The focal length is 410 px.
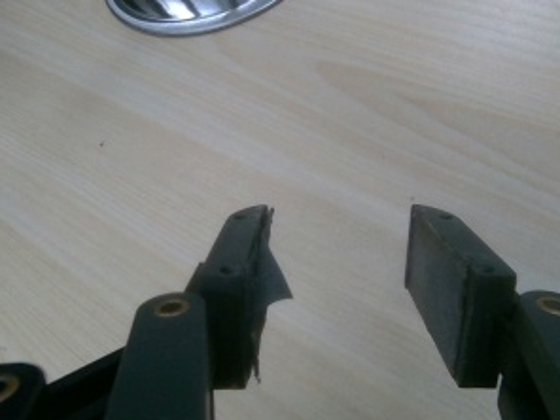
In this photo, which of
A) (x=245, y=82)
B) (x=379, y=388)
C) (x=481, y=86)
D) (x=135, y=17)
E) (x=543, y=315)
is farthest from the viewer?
(x=135, y=17)

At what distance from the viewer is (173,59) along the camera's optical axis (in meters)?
0.24

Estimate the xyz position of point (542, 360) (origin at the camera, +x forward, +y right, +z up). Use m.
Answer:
(0.057, 0.038, -0.022)

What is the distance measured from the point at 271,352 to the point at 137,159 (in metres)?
0.12

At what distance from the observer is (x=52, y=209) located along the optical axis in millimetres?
226

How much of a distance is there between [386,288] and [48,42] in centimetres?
27.6

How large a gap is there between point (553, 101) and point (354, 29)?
10.0 centimetres

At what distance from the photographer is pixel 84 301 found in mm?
197

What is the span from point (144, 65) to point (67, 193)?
0.284ft

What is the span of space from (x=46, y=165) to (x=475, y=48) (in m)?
0.23

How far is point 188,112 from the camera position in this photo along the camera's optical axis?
22.2 centimetres

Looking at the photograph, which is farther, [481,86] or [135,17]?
[135,17]

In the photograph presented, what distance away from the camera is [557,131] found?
159 mm

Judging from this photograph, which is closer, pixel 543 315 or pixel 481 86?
pixel 543 315

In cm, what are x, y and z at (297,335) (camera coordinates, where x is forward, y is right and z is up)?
(15.9, 0.7, -4.9)

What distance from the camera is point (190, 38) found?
24.4 centimetres

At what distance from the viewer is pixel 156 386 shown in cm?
5.4

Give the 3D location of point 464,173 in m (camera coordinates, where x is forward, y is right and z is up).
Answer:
(0.164, 0.076, 0.015)

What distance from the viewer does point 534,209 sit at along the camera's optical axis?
0.494 ft

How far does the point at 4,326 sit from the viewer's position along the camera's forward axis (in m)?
0.21

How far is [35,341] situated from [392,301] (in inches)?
6.47

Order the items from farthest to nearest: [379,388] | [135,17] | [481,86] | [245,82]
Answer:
[135,17]
[245,82]
[481,86]
[379,388]

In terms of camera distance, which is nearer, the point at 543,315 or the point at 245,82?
the point at 543,315
